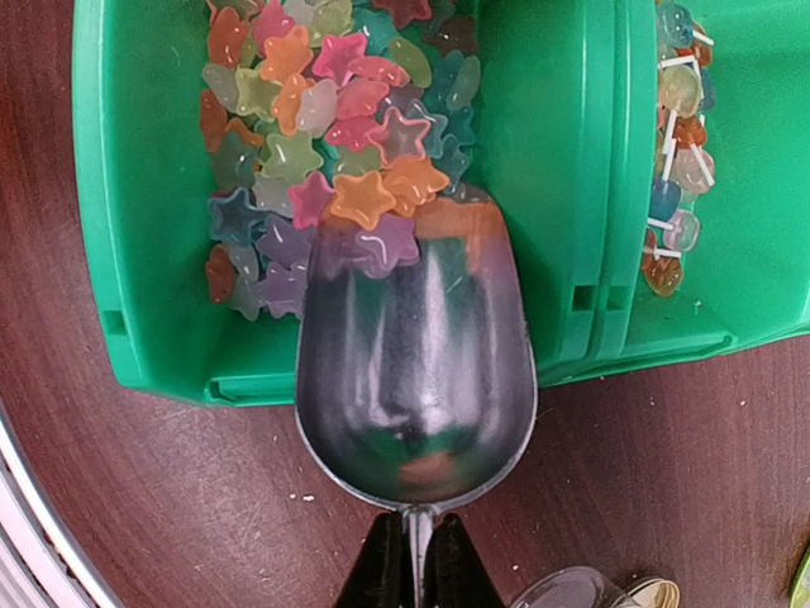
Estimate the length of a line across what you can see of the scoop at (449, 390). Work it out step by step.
Actual size ≈ 5.9 cm
Opposite edges: (297, 420), (535, 374)
Size in the image = √((535 - 297)² + (420 - 374)²) = 242 px
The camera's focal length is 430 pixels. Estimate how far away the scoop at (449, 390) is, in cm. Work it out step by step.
Distance = focal length × actual size / size in the image = 430 × 5.9 / 242 = 10.5 cm
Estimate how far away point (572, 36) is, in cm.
7.4
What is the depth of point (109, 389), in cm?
15.0
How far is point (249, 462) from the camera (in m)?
0.166
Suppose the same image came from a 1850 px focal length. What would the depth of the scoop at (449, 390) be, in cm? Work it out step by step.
Distance = focal length × actual size / size in the image = 1850 × 5.9 / 242 = 45.1 cm
